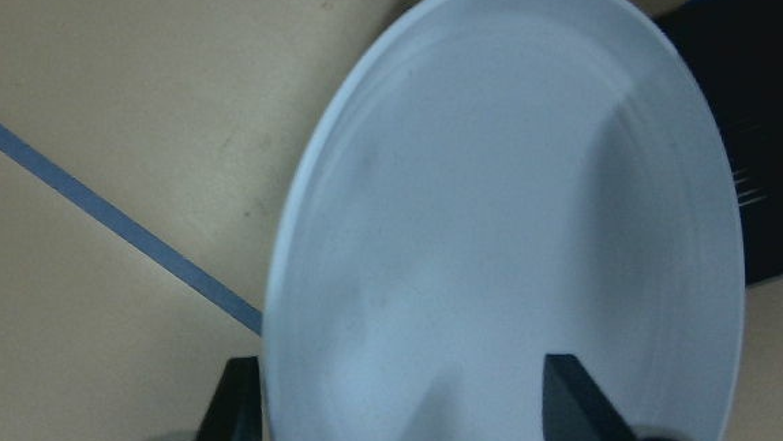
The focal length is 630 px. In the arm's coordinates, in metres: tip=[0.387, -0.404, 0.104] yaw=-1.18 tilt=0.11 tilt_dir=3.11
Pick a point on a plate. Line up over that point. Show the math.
Plate: at (512, 195)
Going straight down, the gripper lands at: (395, 309)
Offset right in the picture ≈ 0.041 m
Offset up in the picture ≈ 0.029 m
Picture right, in the arm's axes = (cos(yaw), sin(yaw)) = (cos(-1.18), sin(-1.18)) = (0.381, -0.925)
Picture up, in the arm's axes = (-sin(yaw), cos(yaw)) = (0.925, 0.381)
Move = offset right × picture right + offset up × picture up = 0.041 × (0.381, -0.925) + 0.029 × (0.925, 0.381) = (0.042, -0.027) m
Target = tip + move = (0.387, -0.404) + (0.042, -0.027) = (0.429, -0.431) m
Length of the move = √(0.042² + (-0.027)²) = 0.050 m
Lined up already (within 0.02 m)? 0.050 ≥ 0.02, so no
